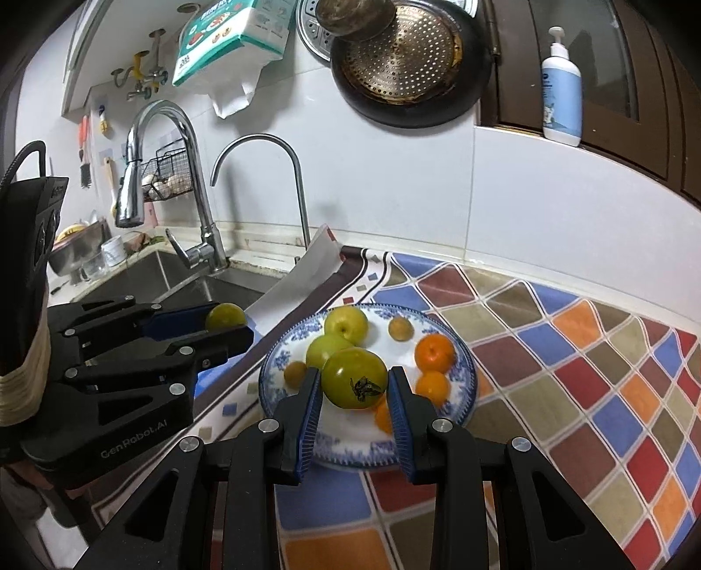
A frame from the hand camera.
Does the yellow-green tomato at (x=354, y=376) measure less than 1 cm from side to side?
A: No
B: Yes
A
So which is further, the plate or the yellow-green tomato at (x=354, y=376)?
A: the yellow-green tomato
B: the plate
B
